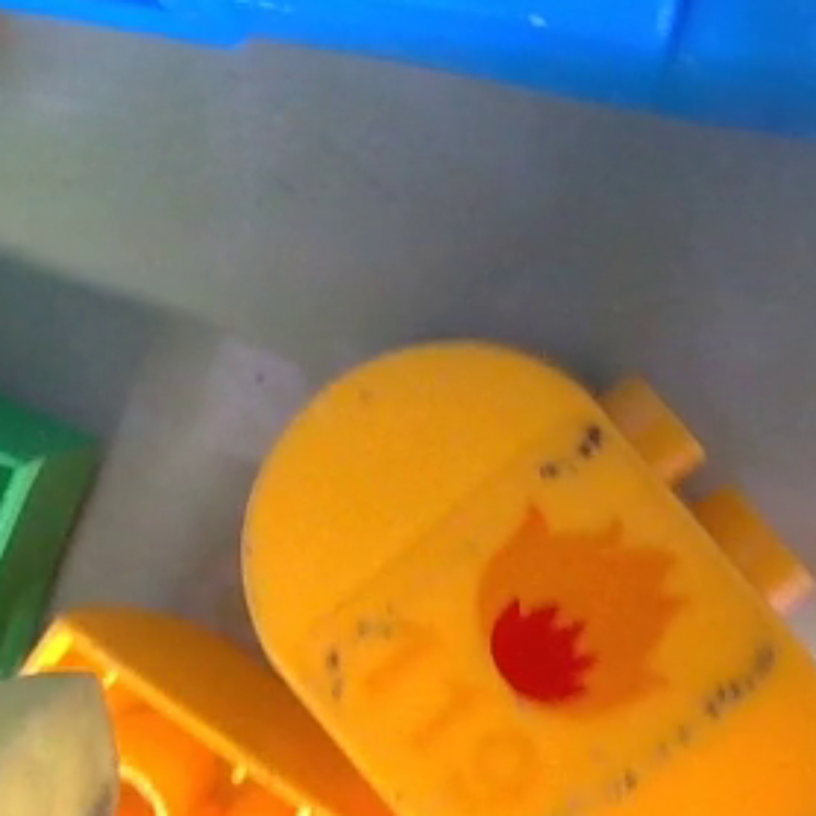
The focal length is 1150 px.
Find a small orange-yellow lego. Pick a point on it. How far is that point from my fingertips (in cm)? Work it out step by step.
Where the fingertips would meet: at (525, 716), depth ≈ 9.3 cm
Small orange-yellow lego: at (538, 647), depth ≈ 10.4 cm
Forward = object depth − fingertip depth = 10.4 − 9.3 = 1.1 cm
Right of the fingertips ≈ 0.1 cm
Down from the fingertips ≈ -0.2 cm
Straight-line distance = √(forward² + right² + down²) = √(1.1² + 0.1² + (-0.2)²) = 1.1 cm
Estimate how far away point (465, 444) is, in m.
0.104
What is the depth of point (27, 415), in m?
0.135
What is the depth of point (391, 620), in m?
0.104
